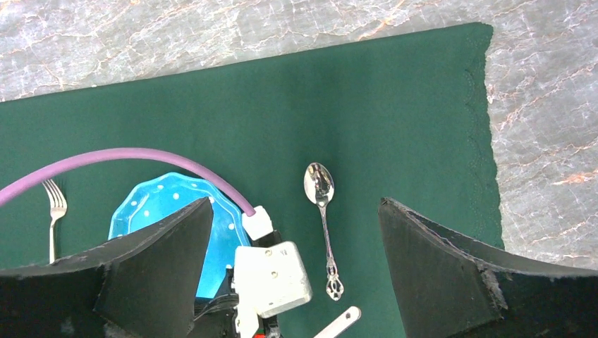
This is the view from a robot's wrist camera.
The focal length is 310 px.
If the column index for the spoon at pixel 318,184 were accidentally copied from the fork at pixel 55,193, would it be too large or too small, with columns numbered left to right?
Answer: too small
To guard the spoon at pixel 318,184 against a sideways collision with the fork at pixel 55,193, on which side of the spoon at pixel 318,184 should a bumper go, left or right?
Answer: left
